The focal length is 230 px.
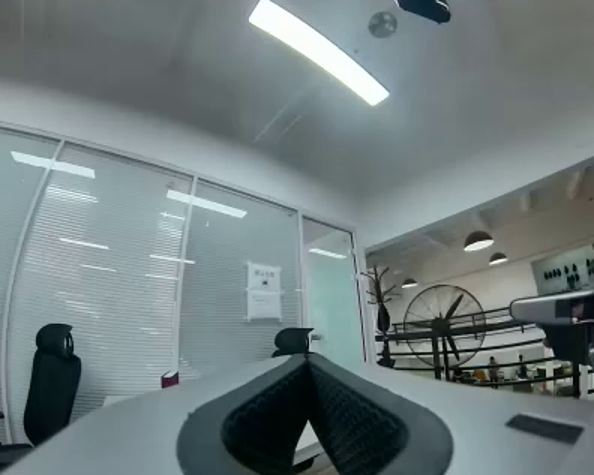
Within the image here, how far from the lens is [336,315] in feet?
7.65

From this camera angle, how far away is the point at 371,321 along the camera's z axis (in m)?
2.54

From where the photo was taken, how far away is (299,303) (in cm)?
203.8

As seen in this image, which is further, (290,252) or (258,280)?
(290,252)

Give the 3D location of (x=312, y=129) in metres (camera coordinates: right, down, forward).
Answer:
(0.196, -1.413, 2.804)

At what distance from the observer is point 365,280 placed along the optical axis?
2.71 metres

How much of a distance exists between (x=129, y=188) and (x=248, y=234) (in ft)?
3.30

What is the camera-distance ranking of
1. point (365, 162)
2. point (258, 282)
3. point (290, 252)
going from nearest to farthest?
point (258, 282), point (290, 252), point (365, 162)

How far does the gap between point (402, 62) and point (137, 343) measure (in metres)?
3.54

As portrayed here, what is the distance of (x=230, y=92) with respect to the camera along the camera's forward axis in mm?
2259

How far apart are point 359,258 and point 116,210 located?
2554mm

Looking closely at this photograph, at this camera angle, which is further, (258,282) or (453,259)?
(453,259)

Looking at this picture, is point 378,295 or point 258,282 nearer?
point 258,282

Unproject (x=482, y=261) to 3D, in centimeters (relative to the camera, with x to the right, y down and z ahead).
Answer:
(455.1, 56.2, 459.0)

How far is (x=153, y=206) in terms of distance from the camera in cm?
153.0

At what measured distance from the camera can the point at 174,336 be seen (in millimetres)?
1327

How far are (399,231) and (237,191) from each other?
1881 mm

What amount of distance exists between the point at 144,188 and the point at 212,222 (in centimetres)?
58.4

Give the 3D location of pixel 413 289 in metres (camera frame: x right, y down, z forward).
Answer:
(2.737, 1.234, 4.880)

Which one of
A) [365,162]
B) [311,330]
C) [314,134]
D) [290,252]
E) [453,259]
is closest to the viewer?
[311,330]

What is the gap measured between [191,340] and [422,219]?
2.54 metres

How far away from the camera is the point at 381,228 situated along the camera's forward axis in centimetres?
277.6

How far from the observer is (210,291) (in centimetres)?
159.5
